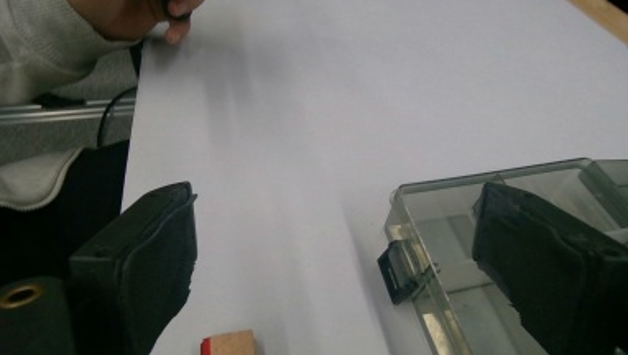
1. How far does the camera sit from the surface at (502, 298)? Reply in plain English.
That's 20.4 centimeters.
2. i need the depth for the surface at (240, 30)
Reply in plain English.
That's 35.7 centimeters.
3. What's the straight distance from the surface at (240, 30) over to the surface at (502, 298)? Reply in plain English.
I'd say 32.0 centimeters.
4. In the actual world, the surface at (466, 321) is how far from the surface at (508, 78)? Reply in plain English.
It comes to 24.5 centimeters.
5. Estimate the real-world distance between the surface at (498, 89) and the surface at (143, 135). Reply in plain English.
Straight line: 30.5 centimeters.
